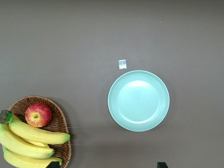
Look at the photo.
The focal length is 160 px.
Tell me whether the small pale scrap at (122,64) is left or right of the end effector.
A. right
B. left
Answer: A. right
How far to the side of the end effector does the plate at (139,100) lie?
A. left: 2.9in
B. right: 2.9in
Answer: B. right: 2.9in
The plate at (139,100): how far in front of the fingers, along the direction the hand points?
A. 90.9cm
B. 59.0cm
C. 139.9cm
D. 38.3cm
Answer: D. 38.3cm
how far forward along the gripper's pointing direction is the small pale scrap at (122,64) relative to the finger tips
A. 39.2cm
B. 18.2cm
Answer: A. 39.2cm
